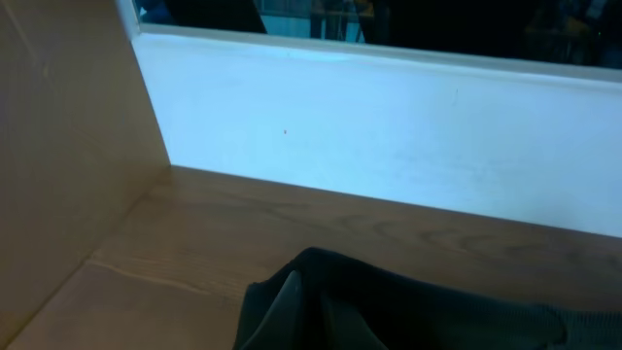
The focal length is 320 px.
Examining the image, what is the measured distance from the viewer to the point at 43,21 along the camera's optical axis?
0.51m

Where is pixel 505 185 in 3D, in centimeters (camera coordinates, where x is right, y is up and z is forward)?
(45.1, -2.3, 73.3)

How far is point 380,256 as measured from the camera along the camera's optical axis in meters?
0.70

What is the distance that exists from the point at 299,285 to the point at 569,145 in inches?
30.64

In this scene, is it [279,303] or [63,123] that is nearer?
[279,303]

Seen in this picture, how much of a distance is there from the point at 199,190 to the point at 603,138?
918 millimetres

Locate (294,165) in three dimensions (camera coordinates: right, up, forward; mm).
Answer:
(-47, 25, 821)

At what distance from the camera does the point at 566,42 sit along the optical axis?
22.81 inches

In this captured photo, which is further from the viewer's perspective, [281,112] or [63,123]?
[281,112]

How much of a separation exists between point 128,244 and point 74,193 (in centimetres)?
15.8

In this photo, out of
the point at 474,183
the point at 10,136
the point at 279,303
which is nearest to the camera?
the point at 279,303

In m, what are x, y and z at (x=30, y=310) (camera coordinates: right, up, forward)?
(-0.516, -0.246, 0.570)

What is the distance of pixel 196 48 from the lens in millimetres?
665

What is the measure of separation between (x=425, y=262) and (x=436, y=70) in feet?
1.32

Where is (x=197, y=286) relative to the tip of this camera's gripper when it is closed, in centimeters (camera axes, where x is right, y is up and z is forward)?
(-23.2, -19.0, 53.9)

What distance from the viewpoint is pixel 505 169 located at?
70.7cm

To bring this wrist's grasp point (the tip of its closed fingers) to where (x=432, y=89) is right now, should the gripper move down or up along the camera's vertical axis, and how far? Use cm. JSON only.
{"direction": "up", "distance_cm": 20.4}

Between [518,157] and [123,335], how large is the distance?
858mm

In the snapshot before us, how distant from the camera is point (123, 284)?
631mm

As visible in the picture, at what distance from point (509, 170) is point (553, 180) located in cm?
9.9

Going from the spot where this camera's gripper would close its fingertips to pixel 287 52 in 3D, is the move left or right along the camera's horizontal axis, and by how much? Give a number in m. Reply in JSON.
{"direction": "left", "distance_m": 0.051}

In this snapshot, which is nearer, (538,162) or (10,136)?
(10,136)

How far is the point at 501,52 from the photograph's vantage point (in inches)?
23.98

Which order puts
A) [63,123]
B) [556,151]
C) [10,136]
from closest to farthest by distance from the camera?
[10,136], [63,123], [556,151]

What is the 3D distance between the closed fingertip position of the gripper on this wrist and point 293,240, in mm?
646

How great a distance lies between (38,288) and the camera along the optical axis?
22.77 inches

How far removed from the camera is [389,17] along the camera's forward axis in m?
0.60
